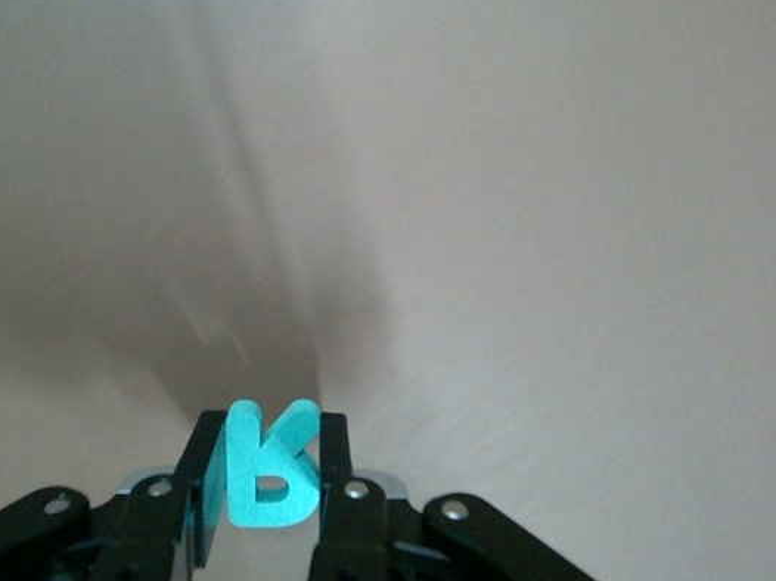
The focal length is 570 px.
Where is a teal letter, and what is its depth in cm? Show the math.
Pixel: (255, 454)
Endpoints: (272, 426), (272, 527)
Size in pixels = 527 - 426 = 101 px
Real size ~ 2.5 cm
Depth = focal length * real size / size in pixels = 570 * 2.5 / 101 = 14.1 cm
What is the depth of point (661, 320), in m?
0.173
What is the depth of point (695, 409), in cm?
17.6
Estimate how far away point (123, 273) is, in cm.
16.6
